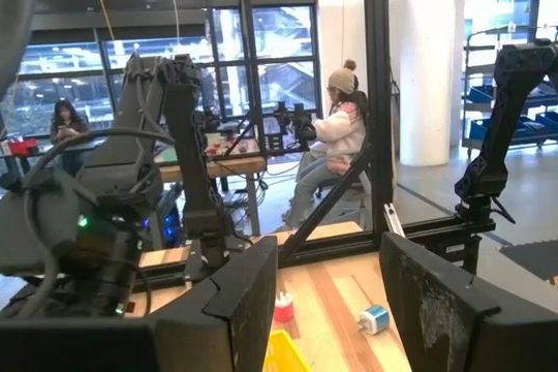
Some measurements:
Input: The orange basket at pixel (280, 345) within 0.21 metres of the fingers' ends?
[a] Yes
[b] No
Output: [b]
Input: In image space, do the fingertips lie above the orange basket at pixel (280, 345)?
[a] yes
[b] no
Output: [a]
